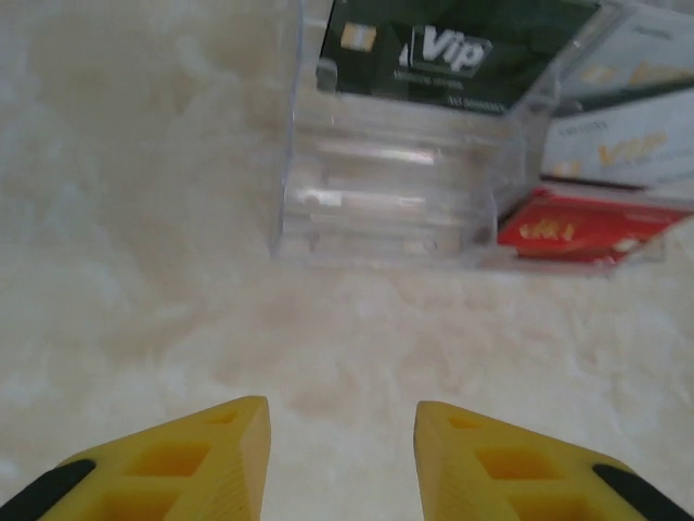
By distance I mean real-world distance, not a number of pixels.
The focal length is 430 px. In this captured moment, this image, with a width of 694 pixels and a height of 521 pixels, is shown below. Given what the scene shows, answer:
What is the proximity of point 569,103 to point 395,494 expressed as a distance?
188mm

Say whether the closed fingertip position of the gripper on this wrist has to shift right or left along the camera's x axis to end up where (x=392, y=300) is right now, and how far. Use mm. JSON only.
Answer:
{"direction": "right", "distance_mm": 25}

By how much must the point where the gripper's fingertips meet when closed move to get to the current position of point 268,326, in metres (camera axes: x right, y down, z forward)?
(-0.034, -0.006, 0.102)

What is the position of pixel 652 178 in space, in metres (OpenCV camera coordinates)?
(0.144, -0.039, 0.194)

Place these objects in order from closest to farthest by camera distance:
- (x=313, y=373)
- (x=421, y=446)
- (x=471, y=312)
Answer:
(x=421, y=446) → (x=313, y=373) → (x=471, y=312)

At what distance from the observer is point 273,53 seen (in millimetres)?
214

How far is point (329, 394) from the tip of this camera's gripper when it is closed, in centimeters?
10.8

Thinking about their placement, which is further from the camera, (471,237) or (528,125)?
(471,237)

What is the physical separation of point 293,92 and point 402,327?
0.129 metres

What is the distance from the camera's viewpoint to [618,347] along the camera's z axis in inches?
9.45

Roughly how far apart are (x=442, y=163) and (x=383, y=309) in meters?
0.085

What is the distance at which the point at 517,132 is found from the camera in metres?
0.180

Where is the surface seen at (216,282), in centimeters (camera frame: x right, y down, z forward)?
(-5.6, 0.8, 19.3)

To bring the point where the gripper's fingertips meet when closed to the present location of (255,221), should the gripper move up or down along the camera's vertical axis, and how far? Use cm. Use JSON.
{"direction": "up", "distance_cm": 5.4}

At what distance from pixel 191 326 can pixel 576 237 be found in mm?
184

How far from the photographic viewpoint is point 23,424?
16.8cm

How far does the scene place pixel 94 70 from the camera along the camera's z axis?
0.192 meters

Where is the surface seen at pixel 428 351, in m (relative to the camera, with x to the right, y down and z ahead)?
(0.045, 0.043, 0.213)

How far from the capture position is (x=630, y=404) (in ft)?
0.778

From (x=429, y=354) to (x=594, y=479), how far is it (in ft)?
0.505

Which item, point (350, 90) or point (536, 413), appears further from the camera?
point (536, 413)

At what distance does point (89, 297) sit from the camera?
18.0 centimetres

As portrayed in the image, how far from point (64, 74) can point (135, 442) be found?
188 millimetres

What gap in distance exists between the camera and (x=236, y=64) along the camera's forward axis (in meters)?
0.209

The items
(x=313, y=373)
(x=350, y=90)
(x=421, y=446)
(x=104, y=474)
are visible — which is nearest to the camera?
(x=104, y=474)

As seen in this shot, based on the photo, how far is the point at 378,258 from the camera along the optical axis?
8.37 inches
